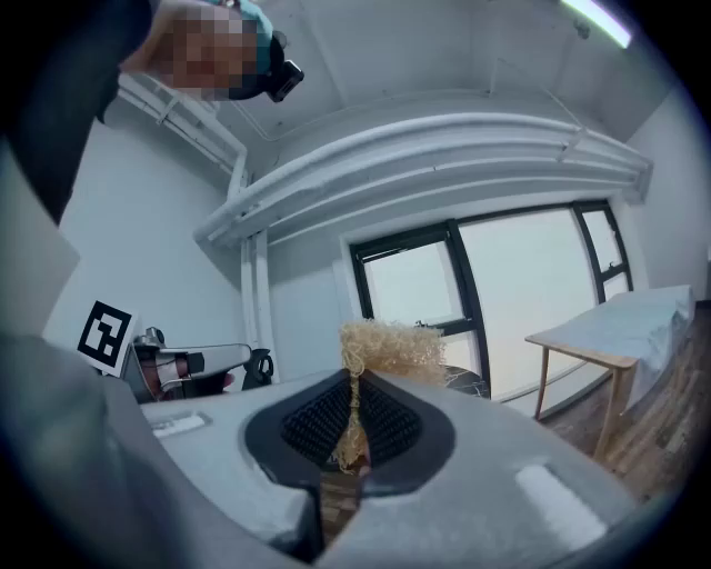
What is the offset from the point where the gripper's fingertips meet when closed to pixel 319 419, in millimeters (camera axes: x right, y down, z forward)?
(-12, 13, -38)

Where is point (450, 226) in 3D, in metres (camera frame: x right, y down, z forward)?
(0.827, -0.520, 1.327)

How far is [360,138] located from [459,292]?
1.360 meters

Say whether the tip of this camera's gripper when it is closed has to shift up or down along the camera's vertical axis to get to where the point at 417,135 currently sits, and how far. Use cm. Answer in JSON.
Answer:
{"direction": "up", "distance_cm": 86.7}

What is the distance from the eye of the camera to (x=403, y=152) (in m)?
0.854

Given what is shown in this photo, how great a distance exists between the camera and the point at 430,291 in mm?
1408

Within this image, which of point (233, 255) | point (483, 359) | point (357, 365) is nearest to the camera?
point (357, 365)

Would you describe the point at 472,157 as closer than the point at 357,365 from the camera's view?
No

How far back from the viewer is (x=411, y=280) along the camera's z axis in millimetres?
1455

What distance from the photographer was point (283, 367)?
4.241ft

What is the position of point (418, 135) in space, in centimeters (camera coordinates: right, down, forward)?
(33.2, -81.3, 69.9)

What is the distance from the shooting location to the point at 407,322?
4.719ft

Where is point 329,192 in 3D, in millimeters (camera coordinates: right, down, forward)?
(-187, -626, 1046)

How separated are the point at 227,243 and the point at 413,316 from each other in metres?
1.841

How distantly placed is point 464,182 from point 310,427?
5.257 feet

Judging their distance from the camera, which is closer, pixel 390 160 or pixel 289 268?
pixel 390 160

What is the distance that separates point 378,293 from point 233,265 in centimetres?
144.4

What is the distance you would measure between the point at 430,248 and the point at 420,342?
1.505m

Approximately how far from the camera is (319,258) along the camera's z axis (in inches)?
52.47

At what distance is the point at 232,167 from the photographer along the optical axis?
119.8cm

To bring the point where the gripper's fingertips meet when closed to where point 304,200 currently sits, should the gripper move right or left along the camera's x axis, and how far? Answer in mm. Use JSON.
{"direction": "left", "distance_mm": 353}

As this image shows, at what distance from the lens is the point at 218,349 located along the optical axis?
0.459ft

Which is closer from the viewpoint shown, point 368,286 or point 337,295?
point 337,295

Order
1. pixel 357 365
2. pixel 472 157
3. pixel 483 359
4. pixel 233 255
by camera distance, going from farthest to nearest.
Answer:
pixel 233 255
pixel 483 359
pixel 472 157
pixel 357 365

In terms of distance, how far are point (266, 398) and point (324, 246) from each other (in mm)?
1344

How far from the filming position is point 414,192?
3.874ft

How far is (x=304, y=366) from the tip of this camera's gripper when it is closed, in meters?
1.362
